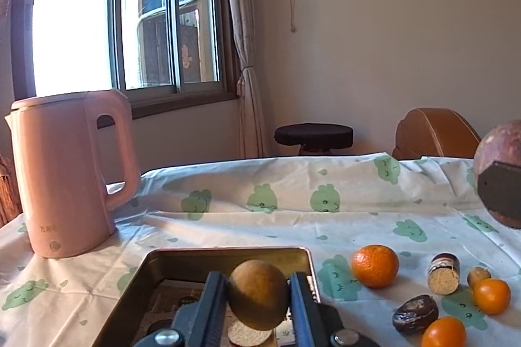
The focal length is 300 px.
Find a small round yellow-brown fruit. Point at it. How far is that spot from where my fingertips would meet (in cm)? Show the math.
Where the fingertips would meet: at (256, 283), depth ≈ 13.1 cm
Small round yellow-brown fruit: at (259, 295), depth ≈ 10.9 cm
Forward = object depth − fingertip depth = 10.9 − 13.1 = -2.2 cm
Right of the fingertips ≈ 0.1 cm
Down from the fingertips ≈ -0.1 cm
Total distance = √(forward² + right² + down²) = √((-2.2)² + 0.1² + (-0.1)²) = 2.2 cm
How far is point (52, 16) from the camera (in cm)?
85.0
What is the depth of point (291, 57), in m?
2.357
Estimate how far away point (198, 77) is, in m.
2.026
